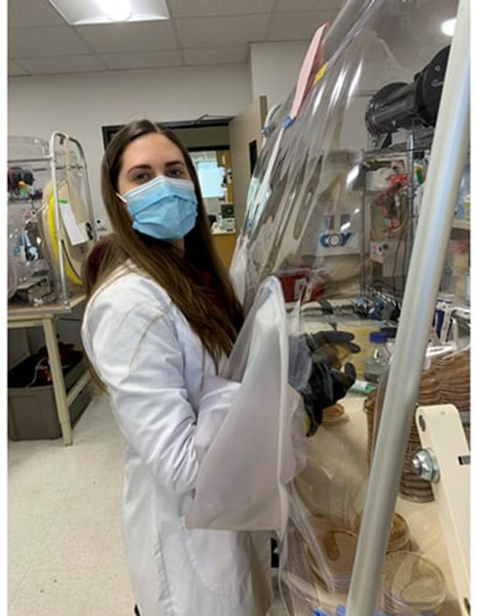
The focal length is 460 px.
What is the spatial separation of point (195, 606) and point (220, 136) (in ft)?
19.8

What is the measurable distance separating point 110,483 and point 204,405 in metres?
1.91

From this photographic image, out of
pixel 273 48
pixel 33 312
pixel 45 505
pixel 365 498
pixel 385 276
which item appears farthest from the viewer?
pixel 273 48

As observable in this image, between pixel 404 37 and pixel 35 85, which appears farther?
pixel 35 85

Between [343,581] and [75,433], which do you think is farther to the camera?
[75,433]

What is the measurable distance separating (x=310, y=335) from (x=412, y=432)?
18cm

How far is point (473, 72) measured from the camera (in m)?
0.31

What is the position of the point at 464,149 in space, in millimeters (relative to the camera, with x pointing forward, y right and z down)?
(321, 159, -111)

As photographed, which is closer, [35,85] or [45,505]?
[45,505]

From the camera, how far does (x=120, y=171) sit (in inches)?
40.2

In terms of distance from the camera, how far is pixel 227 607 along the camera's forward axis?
885mm

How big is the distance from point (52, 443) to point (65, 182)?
1.70 m

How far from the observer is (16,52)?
333cm

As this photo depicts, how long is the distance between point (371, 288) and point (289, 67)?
11.4ft

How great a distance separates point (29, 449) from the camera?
2777 mm

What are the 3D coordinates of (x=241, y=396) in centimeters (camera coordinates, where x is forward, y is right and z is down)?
(59, 0, 12)

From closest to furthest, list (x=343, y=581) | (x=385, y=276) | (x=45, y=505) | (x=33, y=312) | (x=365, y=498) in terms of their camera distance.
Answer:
(x=365, y=498), (x=343, y=581), (x=385, y=276), (x=45, y=505), (x=33, y=312)

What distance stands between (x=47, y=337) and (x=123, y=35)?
7.09 ft

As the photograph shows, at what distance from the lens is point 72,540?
6.54 ft

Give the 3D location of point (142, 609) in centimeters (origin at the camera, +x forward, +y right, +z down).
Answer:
(98, -21, 65)

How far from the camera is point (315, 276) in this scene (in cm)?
62

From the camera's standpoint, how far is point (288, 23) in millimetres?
3205

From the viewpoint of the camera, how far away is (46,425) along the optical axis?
2859 mm
